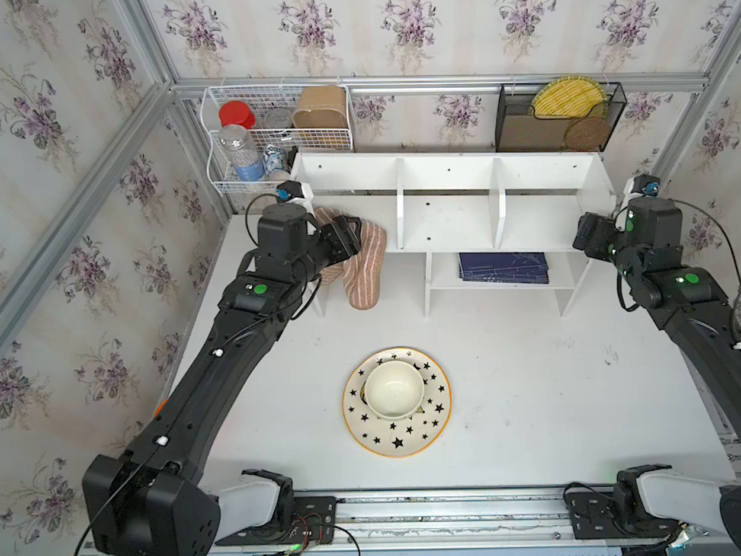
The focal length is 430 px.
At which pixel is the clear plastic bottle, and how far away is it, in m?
(245, 160), 0.924 m
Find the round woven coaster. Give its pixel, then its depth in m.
(590, 133), 0.989 m
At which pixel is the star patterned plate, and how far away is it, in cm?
(417, 433), 82.4 cm
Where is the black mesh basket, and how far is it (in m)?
(516, 127), 0.984 m
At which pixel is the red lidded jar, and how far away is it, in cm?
(236, 112), 93.4 cm
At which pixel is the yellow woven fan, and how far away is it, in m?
(568, 96), 0.960 m
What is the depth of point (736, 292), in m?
0.94
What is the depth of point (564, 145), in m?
1.03
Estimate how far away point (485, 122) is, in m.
1.06
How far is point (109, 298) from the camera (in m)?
0.80
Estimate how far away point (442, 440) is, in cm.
83.2
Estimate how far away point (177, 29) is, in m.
0.89
